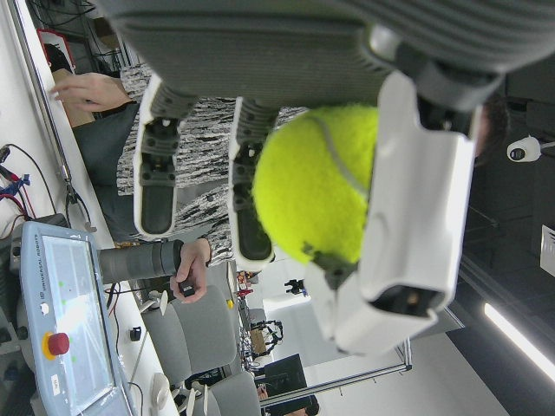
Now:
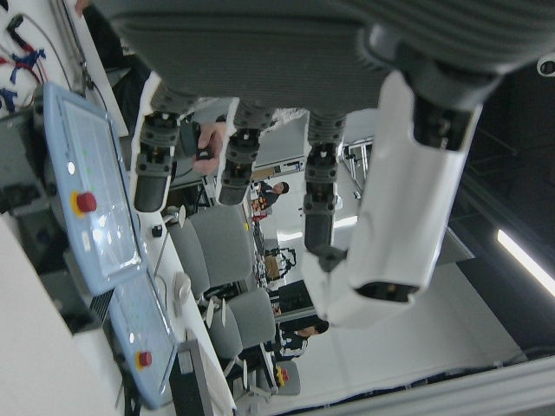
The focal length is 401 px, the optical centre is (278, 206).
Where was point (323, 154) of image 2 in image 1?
moved
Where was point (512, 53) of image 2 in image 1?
on the gripper
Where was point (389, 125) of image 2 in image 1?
on the gripper
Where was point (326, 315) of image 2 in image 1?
on the gripper
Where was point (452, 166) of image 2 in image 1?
on the gripper
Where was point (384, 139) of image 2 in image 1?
on the gripper
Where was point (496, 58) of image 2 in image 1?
on the gripper
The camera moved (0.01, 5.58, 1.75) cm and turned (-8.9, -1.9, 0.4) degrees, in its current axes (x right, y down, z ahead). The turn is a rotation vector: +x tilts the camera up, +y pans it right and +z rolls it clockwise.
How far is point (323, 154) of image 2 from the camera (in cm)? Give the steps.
Same point in image 1: it moved, so can't triangulate
Depth by eye ~ 19.5 cm
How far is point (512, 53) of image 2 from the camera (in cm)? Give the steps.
Same point in image 1: it moves with the camera, so can't triangulate
Depth by eye ~ 5.8 cm
